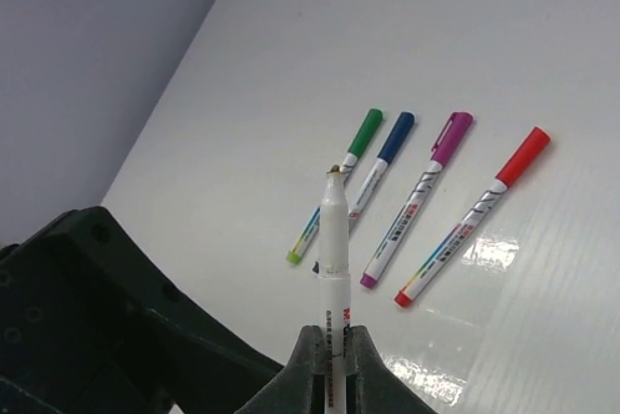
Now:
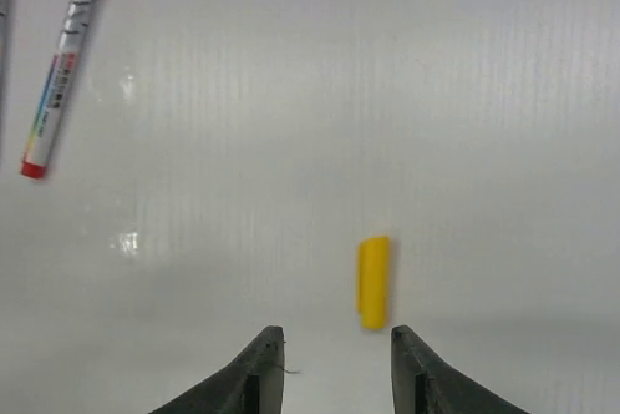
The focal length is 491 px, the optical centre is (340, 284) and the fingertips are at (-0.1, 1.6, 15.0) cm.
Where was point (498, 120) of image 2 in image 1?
out of view
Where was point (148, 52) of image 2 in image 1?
[534, 241]
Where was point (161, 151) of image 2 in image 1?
[516, 321]
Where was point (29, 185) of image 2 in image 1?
[394, 309]
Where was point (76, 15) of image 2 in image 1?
[487, 200]
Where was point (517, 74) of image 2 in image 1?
out of view
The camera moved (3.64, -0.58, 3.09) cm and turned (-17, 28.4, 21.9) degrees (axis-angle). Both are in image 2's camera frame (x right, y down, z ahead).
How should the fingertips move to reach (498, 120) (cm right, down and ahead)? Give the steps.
Match in image 1: out of view, so can't triangulate
Depth ≈ 21.2 cm
Right of the camera = (x - centre x) * depth / focal length = (498 - 340) * 21.2 / 491 = 6.8 cm
Down from the camera = (y - centre y) * depth / focal length = (120 - 284) * 21.2 / 491 = -7.1 cm
Offset = (right, down, depth) - fingertips = (6.8, -7.1, 21.2) - (-0.1, 1.6, 15.0) = (6.9, -8.7, 6.2) cm
Would closing now pinch that exact spot? no
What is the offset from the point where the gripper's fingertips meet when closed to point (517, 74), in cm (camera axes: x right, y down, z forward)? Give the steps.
Match in image 1: out of view, so can't triangulate
Depth ≈ 20.9 cm
Right of the camera ≈ 7.6 cm
Down from the camera ≈ -9.1 cm
Offset = (right, down, depth) - fingertips = (7.6, -9.1, 20.9) - (-0.1, 1.6, 15.0) = (7.7, -10.7, 5.9) cm
Would closing now pinch that exact spot? no
